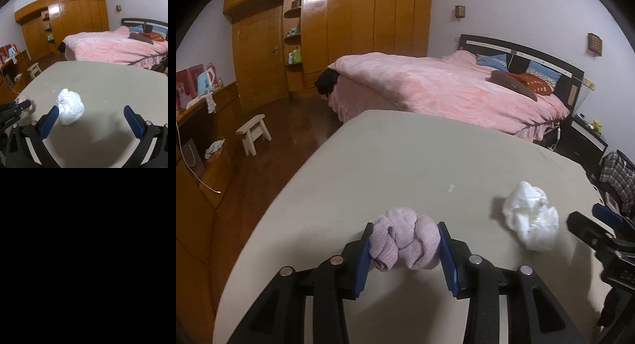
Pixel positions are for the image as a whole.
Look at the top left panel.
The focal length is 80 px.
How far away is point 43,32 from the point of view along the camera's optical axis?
2.419 meters

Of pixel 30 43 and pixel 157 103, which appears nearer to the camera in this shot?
pixel 157 103

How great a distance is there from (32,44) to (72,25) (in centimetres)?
181.9

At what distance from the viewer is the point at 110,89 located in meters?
0.200

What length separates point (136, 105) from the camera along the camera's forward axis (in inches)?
5.68

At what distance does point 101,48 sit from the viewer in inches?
19.28

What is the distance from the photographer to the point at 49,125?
0.079m

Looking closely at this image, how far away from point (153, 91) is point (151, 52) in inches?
27.55

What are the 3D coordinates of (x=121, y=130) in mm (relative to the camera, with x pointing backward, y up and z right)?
(-115, -86, 65)

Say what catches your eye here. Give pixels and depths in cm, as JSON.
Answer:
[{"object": "beige table", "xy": [104, 82], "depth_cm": 22.4}, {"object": "white crumpled wad", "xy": [71, 108], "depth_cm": 14.2}]

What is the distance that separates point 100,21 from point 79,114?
350.0 centimetres

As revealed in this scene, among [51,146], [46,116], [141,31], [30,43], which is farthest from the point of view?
[30,43]

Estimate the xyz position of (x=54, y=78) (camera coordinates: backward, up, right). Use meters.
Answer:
(-0.304, 0.023, -0.120)

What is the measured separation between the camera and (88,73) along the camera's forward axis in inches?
10.89

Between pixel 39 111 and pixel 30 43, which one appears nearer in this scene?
pixel 39 111

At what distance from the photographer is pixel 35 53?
2.791m

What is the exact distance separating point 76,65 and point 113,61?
0.817 feet

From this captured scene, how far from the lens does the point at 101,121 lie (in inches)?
5.47
